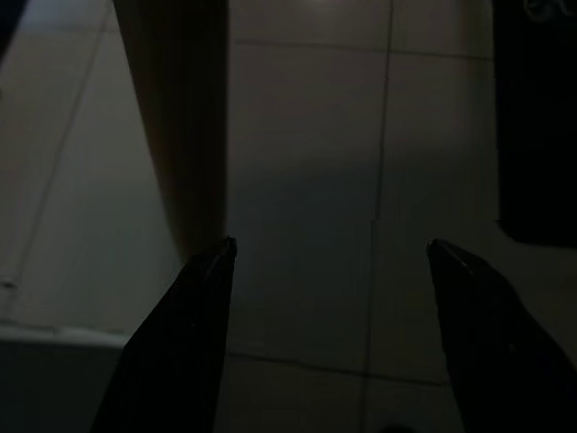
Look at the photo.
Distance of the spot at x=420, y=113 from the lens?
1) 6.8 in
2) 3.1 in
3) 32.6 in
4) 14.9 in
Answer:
3
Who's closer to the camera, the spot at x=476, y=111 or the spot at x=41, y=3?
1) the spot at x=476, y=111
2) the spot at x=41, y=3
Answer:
1
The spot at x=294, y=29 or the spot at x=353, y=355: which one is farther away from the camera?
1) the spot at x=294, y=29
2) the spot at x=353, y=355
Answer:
1
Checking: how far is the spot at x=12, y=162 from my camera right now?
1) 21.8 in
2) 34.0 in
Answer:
2
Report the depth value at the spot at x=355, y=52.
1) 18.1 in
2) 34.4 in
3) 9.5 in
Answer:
2
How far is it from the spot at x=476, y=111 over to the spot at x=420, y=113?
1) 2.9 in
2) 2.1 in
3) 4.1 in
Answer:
3
